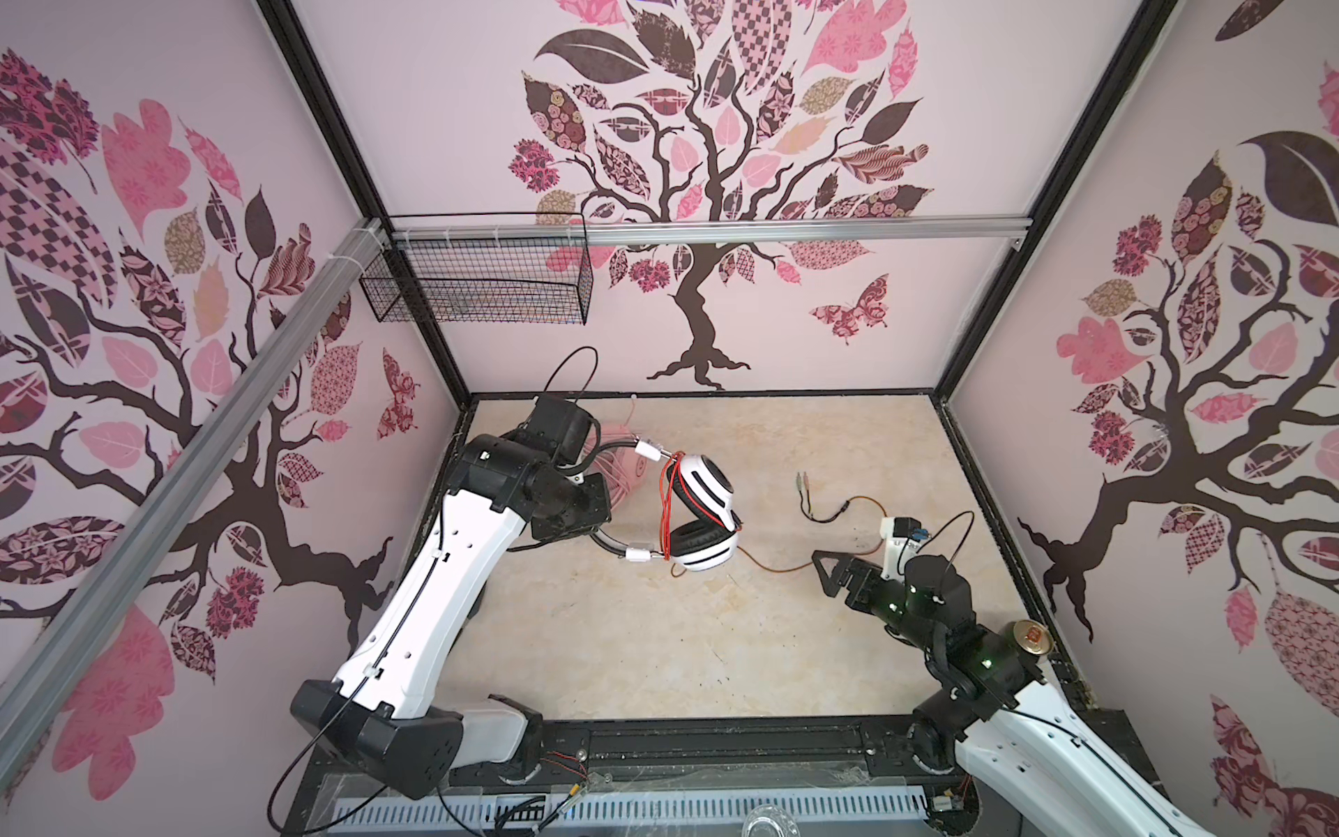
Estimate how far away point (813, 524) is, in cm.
100.7
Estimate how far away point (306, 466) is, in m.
0.760
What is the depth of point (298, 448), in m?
0.743
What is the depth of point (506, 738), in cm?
61.4
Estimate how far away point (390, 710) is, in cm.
38.1
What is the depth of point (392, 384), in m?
0.984
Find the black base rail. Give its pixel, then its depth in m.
(887, 752), 0.749 m
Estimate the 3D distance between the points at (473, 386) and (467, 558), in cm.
94.8
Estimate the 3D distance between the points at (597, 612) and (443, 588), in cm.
52.3
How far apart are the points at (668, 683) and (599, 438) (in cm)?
46.7
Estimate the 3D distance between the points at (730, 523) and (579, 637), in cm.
42.2
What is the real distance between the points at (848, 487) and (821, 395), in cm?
28.4
